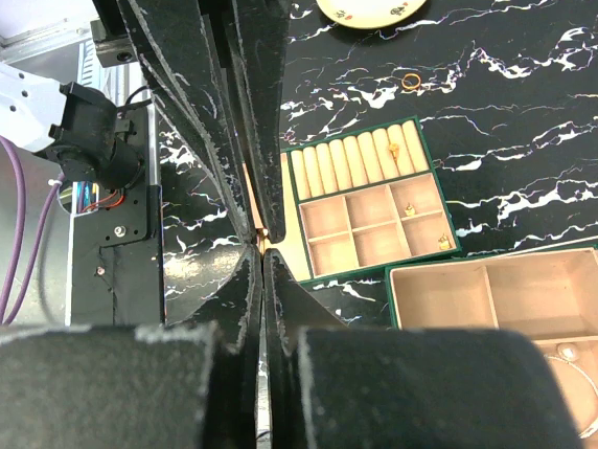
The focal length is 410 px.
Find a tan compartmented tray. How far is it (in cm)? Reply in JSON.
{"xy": [354, 229], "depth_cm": 42.7}
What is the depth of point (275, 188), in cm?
13.7
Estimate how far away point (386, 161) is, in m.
0.44
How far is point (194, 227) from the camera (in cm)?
49.7
